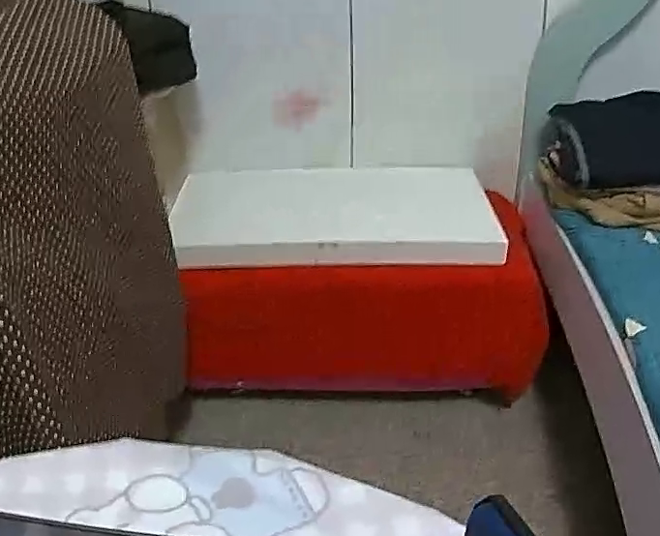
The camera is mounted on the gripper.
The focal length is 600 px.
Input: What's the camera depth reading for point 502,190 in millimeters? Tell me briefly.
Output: It's roughly 1317 millimetres from the lens.
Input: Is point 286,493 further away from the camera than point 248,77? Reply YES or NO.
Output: NO
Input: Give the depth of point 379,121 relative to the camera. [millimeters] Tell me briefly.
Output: I'd estimate 1233 millimetres.
